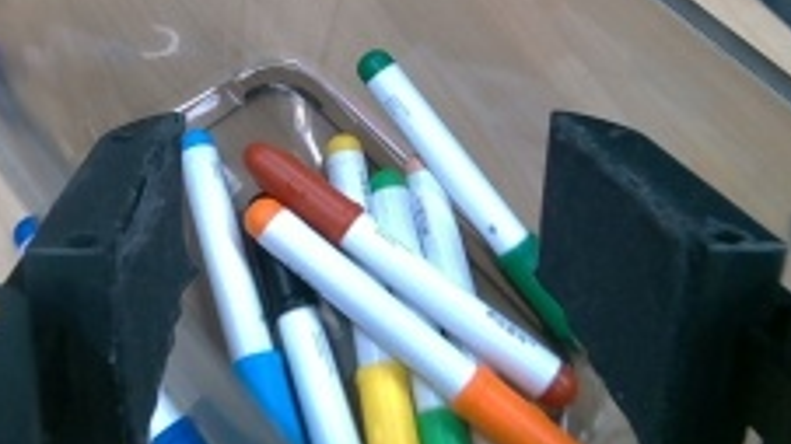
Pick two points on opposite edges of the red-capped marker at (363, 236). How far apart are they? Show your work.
Physical size: about 13.4 cm
Opposite edges: (247, 147), (571, 397)
Apparent size = sqrt((571 - 247)^2 + (397 - 147)^2) = 409 px
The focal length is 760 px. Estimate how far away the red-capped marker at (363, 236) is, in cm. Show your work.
Depth = focal length * physical size / apparent size = 760 * 13.4 / 409 = 24.9 cm
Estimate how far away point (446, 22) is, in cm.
28.2
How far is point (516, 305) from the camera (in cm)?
27.9
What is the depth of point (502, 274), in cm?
27.9
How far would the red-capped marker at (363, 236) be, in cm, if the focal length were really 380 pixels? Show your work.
Depth = focal length * physical size / apparent size = 380 * 13.4 / 409 = 12.4 cm
